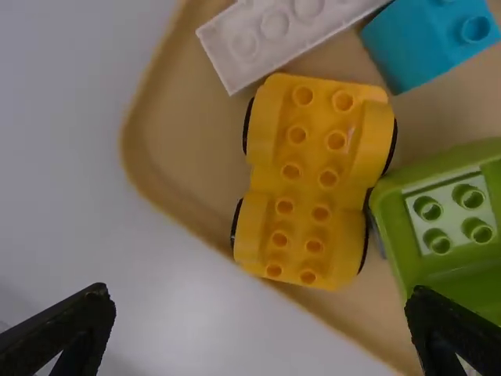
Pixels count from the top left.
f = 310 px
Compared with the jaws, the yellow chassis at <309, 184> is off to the right.
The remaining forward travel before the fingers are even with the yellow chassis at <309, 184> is 5.3 cm.
